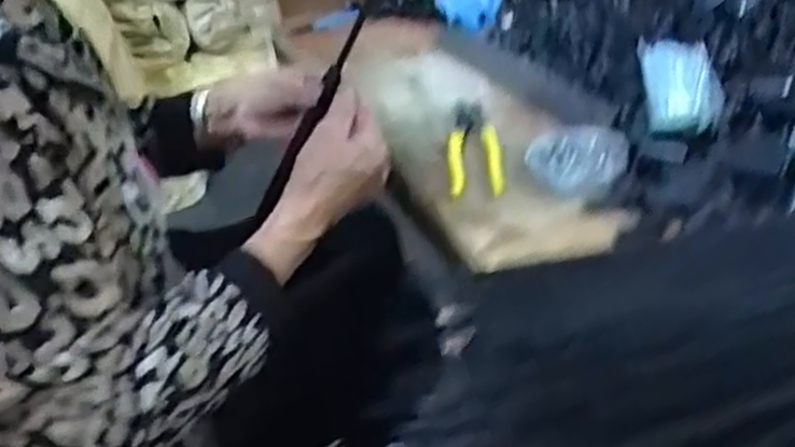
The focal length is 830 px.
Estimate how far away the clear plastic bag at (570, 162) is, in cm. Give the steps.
Edges: (523, 162), (628, 162)
True size ~ 9.2 cm
Size in pixels = 628 - 523 = 105 px
Depth = focal length * true size / size in pixels = 830 * 9.2 / 105 = 72.7 cm
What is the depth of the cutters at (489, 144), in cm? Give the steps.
Edges: (456, 107), (463, 194)
True size ~ 8.0 cm
Size in pixels = sqrt((463 - 456)**2 + (194 - 107)**2) = 87 px
Depth = focal length * true size / size in pixels = 830 * 8.0 / 87 = 76.3 cm
